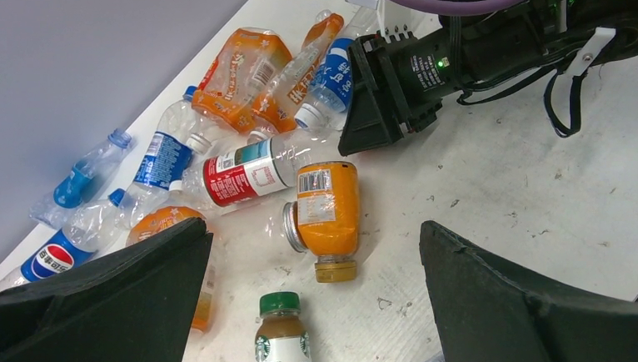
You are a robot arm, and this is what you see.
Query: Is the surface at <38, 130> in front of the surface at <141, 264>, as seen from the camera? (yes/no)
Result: No.
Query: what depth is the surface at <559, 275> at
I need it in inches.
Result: Approximately 11.7 inches.
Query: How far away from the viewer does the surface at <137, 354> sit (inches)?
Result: Approximately 3.7 inches.
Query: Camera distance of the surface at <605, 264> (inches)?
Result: Approximately 11.3 inches.
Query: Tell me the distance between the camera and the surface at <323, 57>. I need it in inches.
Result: Approximately 18.0 inches.
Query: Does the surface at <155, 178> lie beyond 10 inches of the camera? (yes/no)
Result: Yes.
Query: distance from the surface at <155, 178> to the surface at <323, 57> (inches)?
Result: Approximately 10.8 inches.
